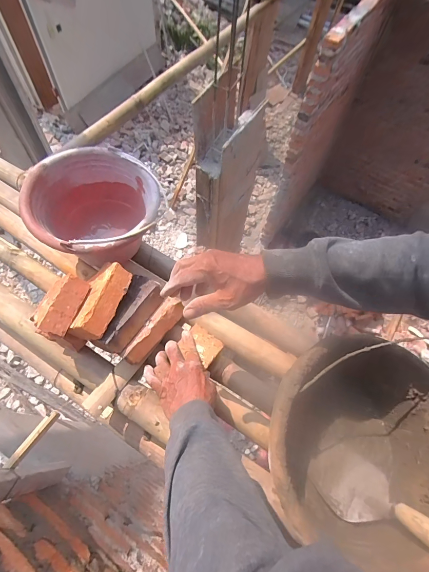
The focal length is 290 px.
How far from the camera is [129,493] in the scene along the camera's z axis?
2.619ft

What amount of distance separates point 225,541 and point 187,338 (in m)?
0.353

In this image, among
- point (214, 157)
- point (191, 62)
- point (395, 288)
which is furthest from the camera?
point (191, 62)

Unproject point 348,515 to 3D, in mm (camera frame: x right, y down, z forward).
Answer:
(187, 320, 407)

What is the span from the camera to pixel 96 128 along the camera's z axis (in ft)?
2.917

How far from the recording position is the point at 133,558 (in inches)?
20.02

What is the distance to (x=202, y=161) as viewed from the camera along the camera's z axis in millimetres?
928

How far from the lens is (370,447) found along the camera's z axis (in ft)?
1.579

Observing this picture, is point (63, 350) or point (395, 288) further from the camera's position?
point (63, 350)

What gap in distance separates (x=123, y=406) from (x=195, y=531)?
1.052 feet

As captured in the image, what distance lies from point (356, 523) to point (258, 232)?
8.422 feet

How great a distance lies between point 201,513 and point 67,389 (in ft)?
1.551

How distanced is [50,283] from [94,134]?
53.5cm

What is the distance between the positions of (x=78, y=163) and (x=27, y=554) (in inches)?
24.54

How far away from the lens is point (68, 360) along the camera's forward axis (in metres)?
0.538

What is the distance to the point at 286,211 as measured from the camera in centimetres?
220.3

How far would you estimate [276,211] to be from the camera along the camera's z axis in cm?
214.1

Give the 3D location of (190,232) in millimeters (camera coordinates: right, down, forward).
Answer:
(-229, -503, 2729)

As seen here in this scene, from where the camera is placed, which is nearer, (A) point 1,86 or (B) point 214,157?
(B) point 214,157

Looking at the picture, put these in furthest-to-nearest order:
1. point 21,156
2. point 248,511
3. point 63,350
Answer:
point 21,156 > point 63,350 > point 248,511

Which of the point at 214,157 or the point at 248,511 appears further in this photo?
the point at 214,157

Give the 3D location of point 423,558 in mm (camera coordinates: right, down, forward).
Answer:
(237, 310, 331)

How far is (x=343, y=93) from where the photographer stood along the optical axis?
1854 millimetres
